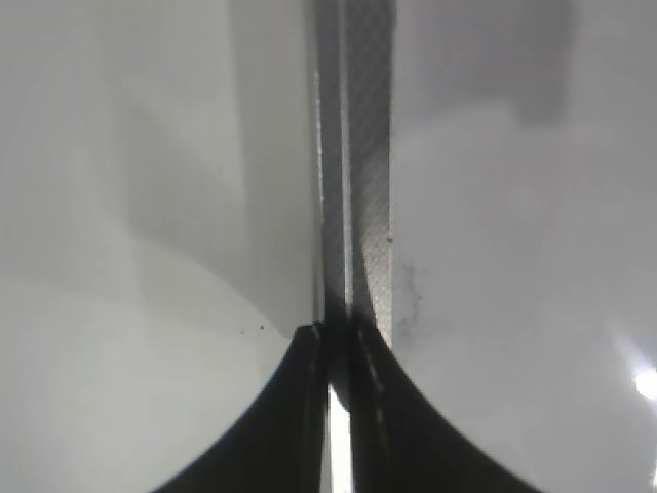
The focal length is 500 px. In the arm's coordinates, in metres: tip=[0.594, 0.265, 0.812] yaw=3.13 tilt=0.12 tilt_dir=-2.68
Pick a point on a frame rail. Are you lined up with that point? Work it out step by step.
Frame rail: at (354, 154)
Where the gripper would land: (335, 355)
Offset right in the picture ~ 0.003 m
Offset up in the picture ~ 0.052 m
Picture right, in the arm's axes = (cos(yaw), sin(yaw)) = (cos(3.13), sin(3.13)) = (-1.000, 0.012)
Picture up, in the arm's axes = (-sin(yaw), cos(yaw)) = (-0.012, -1.000)
Move = offset right * picture right + offset up * picture up = 0.003 * (-1.000, 0.012) + 0.052 * (-0.012, -1.000) = (-0.004, -0.052) m
Target = tip + move = (0.594, 0.265) + (-0.004, -0.052) = (0.590, 0.213) m
Length of the move = sqrt((-0.004)**2 + (-0.052)**2) = 0.052 m
Lined up (within 0.02 m)? 0.052 >= 0.02, so no
